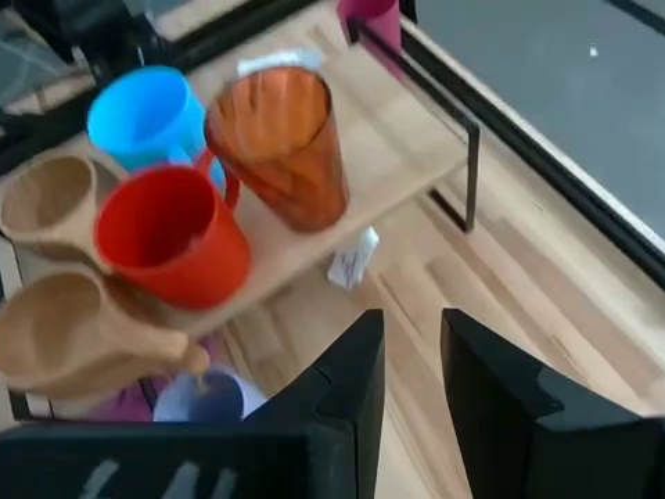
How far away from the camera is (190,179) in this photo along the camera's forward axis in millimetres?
336

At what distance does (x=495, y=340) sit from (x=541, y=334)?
41.0cm

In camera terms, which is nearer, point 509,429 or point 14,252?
point 509,429

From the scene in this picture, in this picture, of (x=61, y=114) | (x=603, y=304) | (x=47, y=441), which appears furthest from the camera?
(x=61, y=114)

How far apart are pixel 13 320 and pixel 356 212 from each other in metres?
0.271

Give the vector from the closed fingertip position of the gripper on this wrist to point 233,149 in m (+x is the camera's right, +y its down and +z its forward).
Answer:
(-0.092, -0.092, 0.227)

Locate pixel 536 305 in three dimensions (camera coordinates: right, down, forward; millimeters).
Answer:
(217, 59, 457)

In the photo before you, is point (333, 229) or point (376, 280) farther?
point (376, 280)

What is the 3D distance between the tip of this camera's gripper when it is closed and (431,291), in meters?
0.397

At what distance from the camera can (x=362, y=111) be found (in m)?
0.441

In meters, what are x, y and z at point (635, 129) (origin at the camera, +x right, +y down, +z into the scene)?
(1.076, -0.427, 1.495)

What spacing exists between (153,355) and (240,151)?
0.506 feet

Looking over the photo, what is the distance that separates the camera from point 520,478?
0.061 m

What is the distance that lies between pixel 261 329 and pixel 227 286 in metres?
0.179

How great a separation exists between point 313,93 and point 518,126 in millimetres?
338

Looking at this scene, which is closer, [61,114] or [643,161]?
[61,114]

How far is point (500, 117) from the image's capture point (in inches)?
22.18

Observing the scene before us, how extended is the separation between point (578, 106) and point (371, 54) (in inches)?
57.47

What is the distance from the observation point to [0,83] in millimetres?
2355

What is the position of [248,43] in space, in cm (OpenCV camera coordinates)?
(-14.0, -34.8, 77.4)

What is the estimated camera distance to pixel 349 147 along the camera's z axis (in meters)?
0.424

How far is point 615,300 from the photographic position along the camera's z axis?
438 millimetres

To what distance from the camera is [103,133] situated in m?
0.388

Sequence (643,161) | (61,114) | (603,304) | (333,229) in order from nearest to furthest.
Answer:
(333,229) → (603,304) → (61,114) → (643,161)

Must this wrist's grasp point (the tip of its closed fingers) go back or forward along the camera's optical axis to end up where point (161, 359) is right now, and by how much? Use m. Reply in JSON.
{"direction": "forward", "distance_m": 0.196}

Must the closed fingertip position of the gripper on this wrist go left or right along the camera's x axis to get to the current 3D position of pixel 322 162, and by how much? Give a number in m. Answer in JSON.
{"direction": "left", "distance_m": 0.027}

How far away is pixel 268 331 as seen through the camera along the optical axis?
520mm
